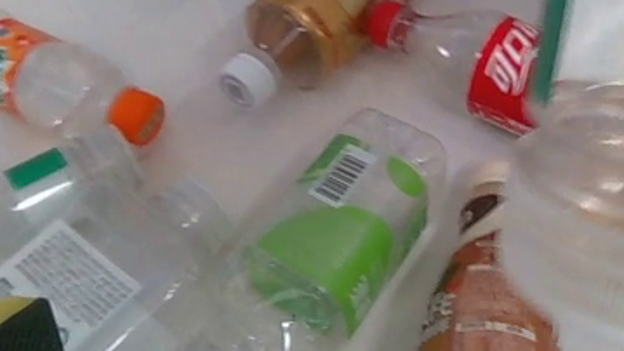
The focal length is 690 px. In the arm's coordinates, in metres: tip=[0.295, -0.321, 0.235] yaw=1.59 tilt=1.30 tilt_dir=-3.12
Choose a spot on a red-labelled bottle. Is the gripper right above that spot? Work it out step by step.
Red-labelled bottle: at (477, 56)
Going straight down, the gripper lands: below the picture
Error right in the picture ≈ 0.043 m
Error up in the picture ≈ 0.247 m
Picture right, in the arm's axes = (cos(yaw), sin(yaw)) = (cos(1.59), sin(1.59)) = (-0.019, 1.000)
Picture up, in the arm's axes = (-sin(yaw), cos(yaw)) = (-1.000, -0.019)
Move = error right × picture right + error up × picture up = 0.043 × (-0.019, 1.000) + 0.247 × (-1.000, -0.019) = (-0.248, 0.038) m
Goal = tip + move = (0.295, -0.321) + (-0.248, 0.038) = (0.047, -0.283) m
Length of the move = √((-0.248)² + 0.038²) = 0.251 m
Lined up (within 0.02 m)? 0.251 ≥ 0.02, so no
